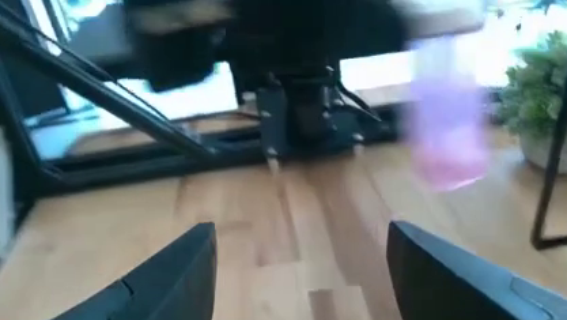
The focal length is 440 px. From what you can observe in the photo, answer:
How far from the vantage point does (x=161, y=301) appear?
0.215ft

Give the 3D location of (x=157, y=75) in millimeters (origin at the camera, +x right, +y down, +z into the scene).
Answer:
(-54, -36, 186)

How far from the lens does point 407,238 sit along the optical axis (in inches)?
3.69

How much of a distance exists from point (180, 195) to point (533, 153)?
1.281 ft

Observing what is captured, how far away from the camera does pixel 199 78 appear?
0.627 ft

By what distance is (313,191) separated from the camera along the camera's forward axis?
49.8 cm

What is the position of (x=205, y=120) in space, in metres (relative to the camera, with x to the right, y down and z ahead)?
(-0.120, -0.060, 0.674)

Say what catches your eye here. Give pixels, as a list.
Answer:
- pink bottle (446,115)

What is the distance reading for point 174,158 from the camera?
56.6 cm

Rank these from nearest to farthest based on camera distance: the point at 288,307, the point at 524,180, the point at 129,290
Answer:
the point at 129,290, the point at 288,307, the point at 524,180

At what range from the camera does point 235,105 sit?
695 millimetres

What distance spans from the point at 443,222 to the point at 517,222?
0.214ft

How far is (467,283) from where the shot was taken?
0.073m

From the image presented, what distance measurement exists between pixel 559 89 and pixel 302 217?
273 mm

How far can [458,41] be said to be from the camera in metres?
0.161

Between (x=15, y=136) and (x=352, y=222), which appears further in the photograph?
(x=15, y=136)

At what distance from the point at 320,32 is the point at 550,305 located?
0.137m

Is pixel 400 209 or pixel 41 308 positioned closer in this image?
pixel 41 308
